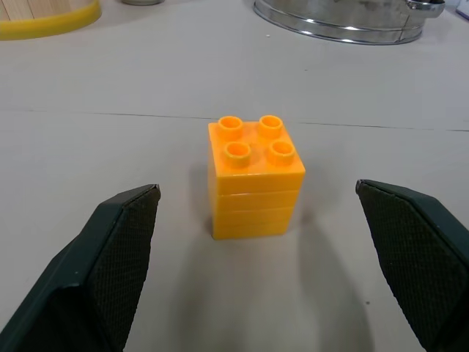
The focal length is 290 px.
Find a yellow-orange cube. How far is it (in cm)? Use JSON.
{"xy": [256, 177], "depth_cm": 10.1}
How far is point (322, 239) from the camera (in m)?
0.125
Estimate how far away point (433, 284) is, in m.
0.064
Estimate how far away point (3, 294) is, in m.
0.099
